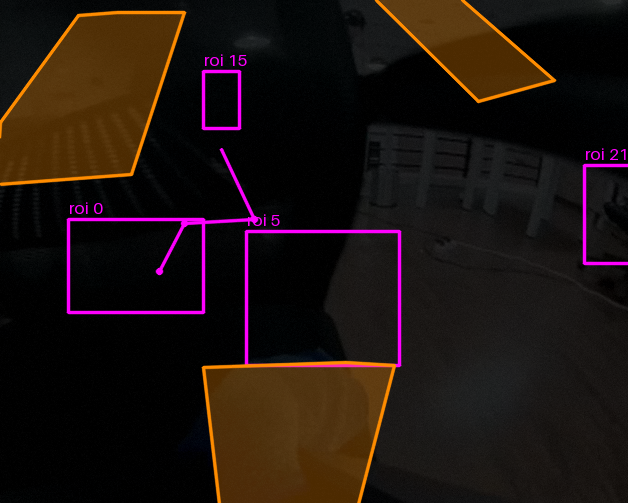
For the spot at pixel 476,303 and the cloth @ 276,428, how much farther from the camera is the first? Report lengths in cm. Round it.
About 109 cm.
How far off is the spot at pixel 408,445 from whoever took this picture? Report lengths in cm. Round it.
About 57 cm.
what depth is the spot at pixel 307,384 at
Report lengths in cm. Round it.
About 12 cm.
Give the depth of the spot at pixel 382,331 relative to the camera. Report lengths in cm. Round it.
About 98 cm.
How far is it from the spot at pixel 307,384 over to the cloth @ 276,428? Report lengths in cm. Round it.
About 3 cm.
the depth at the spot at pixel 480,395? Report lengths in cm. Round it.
About 71 cm.
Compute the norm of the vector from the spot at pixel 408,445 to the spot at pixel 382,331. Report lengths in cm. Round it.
About 45 cm.
